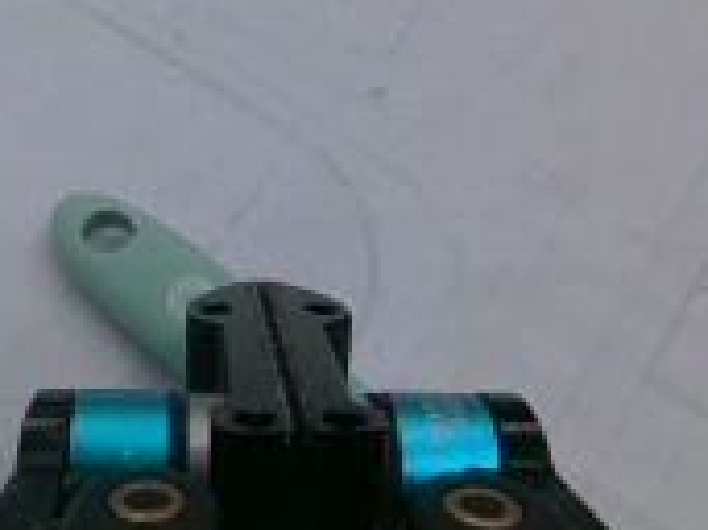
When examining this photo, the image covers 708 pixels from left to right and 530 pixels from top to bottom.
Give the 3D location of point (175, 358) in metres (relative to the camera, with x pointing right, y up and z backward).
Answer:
(-0.020, -0.011, -0.100)

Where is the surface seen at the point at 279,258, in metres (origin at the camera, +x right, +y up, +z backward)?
(-0.011, 0.001, -0.129)

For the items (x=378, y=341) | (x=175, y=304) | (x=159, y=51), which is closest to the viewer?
(x=175, y=304)

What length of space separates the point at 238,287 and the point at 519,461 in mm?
37

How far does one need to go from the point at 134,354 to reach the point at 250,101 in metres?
0.052

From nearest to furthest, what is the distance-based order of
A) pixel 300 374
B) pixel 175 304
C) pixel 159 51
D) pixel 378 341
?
pixel 300 374
pixel 175 304
pixel 378 341
pixel 159 51

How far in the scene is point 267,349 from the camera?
0.086m

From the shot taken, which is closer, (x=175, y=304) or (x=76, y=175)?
(x=175, y=304)

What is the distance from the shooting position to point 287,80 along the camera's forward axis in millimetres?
149

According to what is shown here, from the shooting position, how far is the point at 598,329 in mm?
134

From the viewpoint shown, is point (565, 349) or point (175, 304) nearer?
point (175, 304)

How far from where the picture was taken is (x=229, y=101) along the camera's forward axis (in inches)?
5.66

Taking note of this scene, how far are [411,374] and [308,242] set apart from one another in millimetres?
24

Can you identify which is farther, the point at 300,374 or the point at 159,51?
the point at 159,51

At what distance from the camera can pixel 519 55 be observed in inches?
6.40

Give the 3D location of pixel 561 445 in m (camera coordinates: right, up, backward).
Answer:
(0.026, -0.023, -0.122)

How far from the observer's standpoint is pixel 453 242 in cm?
13.7

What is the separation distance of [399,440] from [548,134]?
3.43 inches

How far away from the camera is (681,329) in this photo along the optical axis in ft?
0.449

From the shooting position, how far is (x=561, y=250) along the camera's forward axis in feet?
0.460

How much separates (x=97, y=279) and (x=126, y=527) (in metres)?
0.062

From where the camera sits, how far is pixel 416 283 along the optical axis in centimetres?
13.2
